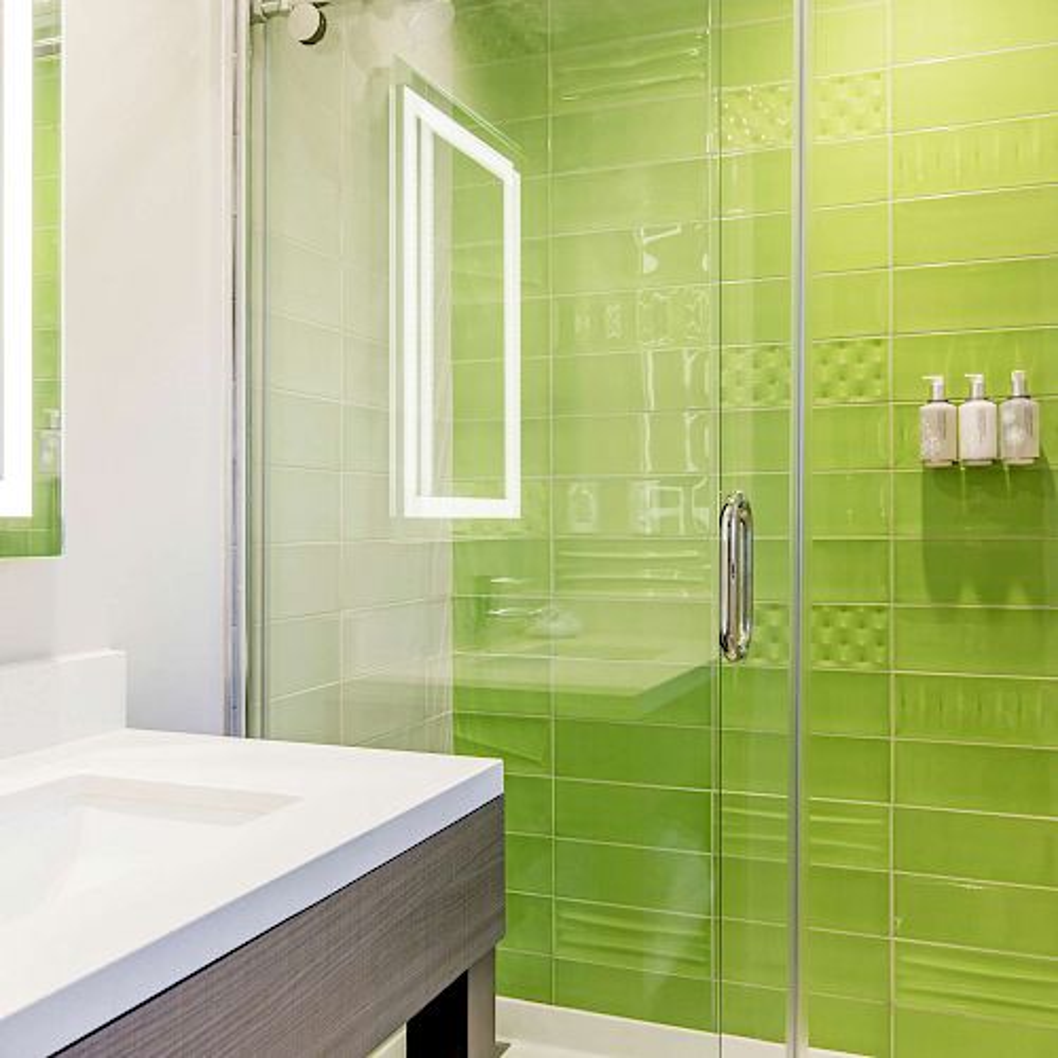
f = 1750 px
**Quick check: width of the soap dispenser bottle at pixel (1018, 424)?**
6cm.

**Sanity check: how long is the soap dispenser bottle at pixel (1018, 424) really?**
16cm.

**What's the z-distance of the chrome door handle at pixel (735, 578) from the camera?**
246cm.

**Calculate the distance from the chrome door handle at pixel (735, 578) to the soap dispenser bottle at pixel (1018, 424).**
78cm.

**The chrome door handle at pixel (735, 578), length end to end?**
24cm.

